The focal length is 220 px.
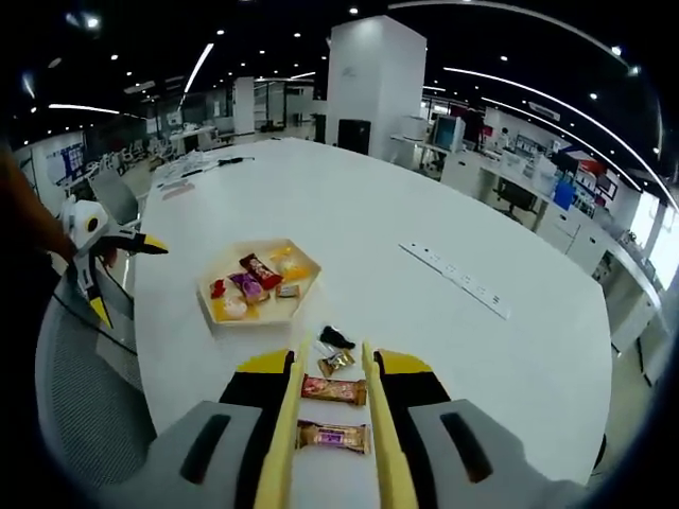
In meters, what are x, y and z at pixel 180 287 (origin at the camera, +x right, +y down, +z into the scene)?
(-0.301, 0.063, 0.356)

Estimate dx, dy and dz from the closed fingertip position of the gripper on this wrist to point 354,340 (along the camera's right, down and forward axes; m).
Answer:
(0.016, 0.069, 0.181)

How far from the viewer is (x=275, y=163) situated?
1016 mm

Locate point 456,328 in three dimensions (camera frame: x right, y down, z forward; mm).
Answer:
(203, 123, 325)

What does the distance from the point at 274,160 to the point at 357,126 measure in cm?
193.7

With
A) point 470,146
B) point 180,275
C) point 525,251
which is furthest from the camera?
point 470,146

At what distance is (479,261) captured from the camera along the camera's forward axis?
0.477m

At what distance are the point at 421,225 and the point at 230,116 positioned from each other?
6.690m

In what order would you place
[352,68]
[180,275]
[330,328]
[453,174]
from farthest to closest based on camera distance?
[352,68] > [453,174] > [180,275] > [330,328]

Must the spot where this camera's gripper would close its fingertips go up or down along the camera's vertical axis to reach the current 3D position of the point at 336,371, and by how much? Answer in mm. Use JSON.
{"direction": "down", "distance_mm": 98}

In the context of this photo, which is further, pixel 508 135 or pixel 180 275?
pixel 508 135

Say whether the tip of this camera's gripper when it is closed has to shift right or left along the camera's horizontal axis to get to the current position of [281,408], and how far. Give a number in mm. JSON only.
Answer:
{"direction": "left", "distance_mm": 29}

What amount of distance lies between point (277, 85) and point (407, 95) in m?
4.725

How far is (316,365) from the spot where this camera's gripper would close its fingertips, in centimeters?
17.7

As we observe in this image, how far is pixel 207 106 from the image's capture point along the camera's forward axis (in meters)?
4.495

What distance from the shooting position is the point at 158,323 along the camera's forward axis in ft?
0.931

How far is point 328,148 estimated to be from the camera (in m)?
1.362

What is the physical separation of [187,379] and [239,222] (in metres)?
0.422

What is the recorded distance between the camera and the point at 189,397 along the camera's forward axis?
0.205 metres

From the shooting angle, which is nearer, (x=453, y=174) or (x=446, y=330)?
(x=446, y=330)

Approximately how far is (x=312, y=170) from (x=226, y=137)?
5.405 metres

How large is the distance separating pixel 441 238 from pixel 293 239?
1.250 feet

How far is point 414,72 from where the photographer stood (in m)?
2.308

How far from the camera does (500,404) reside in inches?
8.06

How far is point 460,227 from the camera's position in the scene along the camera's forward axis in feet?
2.003

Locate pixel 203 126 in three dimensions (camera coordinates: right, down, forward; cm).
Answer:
(-355.9, -344.4, 448.2)
